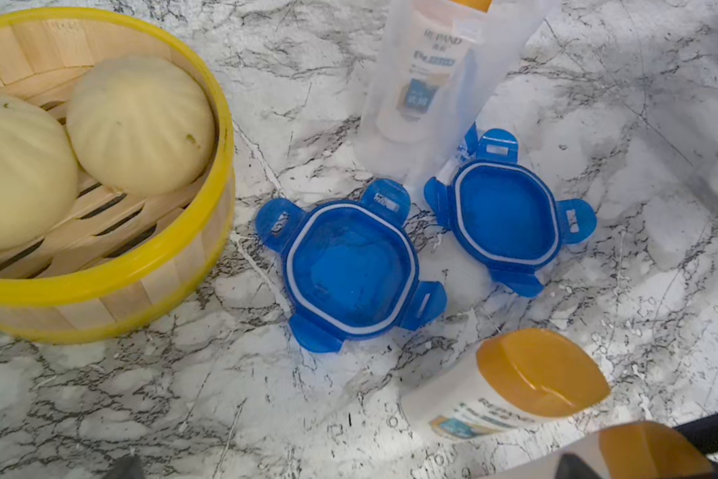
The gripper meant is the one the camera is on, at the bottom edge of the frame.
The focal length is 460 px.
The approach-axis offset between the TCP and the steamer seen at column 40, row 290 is 0.092 m.
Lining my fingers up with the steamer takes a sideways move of 0.123 m to the left.
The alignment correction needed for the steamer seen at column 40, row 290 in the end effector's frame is 0.123 m to the left and 0.021 m down.
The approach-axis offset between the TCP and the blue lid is 0.177 m.
